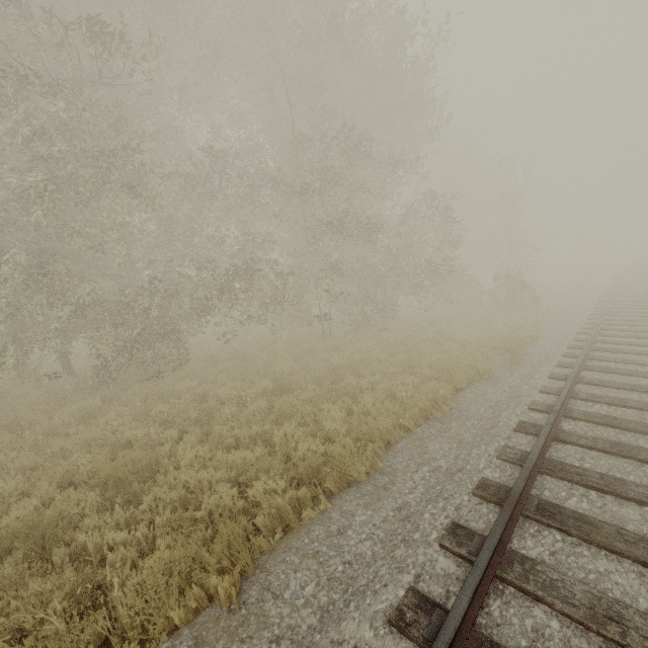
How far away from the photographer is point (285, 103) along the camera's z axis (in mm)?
15789

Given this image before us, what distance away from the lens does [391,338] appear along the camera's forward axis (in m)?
13.7

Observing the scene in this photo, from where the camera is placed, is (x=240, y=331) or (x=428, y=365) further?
(x=240, y=331)

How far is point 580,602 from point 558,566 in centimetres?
40

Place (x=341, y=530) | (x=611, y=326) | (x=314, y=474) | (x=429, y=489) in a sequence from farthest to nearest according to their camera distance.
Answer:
(x=611, y=326)
(x=314, y=474)
(x=429, y=489)
(x=341, y=530)

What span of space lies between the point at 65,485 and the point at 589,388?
1092 cm

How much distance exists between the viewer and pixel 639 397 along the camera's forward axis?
6422mm

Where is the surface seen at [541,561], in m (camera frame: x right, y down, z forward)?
(2.17, 2.38, 3.24)

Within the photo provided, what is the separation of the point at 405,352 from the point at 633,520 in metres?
8.26

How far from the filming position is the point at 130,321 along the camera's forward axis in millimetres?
11805

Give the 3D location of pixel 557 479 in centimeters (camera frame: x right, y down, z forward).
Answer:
(314, 209, 436)

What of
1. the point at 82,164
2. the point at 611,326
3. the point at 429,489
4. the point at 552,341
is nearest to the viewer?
the point at 429,489

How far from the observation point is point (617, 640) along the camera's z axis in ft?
8.23

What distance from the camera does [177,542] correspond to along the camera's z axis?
14.9 feet

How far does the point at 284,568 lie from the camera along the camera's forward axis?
3.58 meters

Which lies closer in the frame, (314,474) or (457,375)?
(314,474)

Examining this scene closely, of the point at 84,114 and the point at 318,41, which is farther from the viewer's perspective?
the point at 318,41

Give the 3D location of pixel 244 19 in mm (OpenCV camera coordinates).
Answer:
(-2739, -10484, 11164)

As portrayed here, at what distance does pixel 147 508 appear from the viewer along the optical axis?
16.5ft

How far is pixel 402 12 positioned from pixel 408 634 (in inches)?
773

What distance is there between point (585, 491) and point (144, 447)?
7752mm

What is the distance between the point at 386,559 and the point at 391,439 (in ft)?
9.99

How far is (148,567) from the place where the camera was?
3.89m
